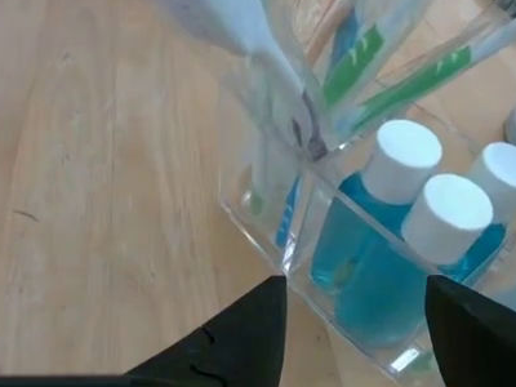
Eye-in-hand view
[INFO] distance from camera to the toothbrush at (456, 57): 15.0 cm
[INFO] shift to point the jaws at the toothbrush at (456, 57): 4.0 cm to the right, 5.8 cm up
